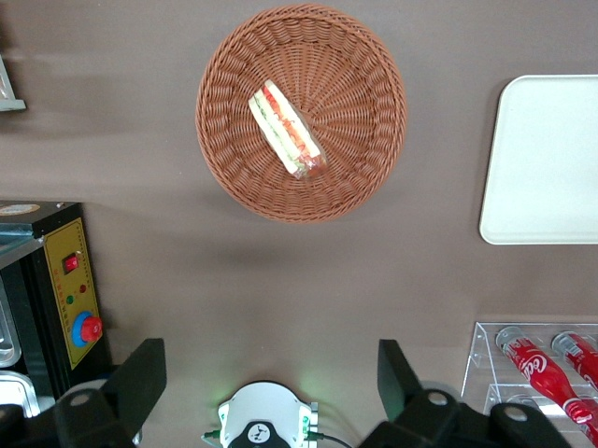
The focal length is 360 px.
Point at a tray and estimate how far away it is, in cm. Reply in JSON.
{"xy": [547, 159], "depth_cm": 56.8}
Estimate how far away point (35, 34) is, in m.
0.520
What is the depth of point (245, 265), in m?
0.638
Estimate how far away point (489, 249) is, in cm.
62.2
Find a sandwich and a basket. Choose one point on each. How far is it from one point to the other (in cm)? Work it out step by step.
Sandwich: at (288, 129), depth ~ 47.0 cm
Basket: at (354, 84), depth ~ 52.7 cm
Difference across the image ~ 12.5 cm
Depth difference = 52.7 - 47.0 = 5.7 cm
Total distance = sqrt(difference across the image**2 + depth difference**2) = sqrt(12.5**2 + 5.7**2) = 13.7 cm
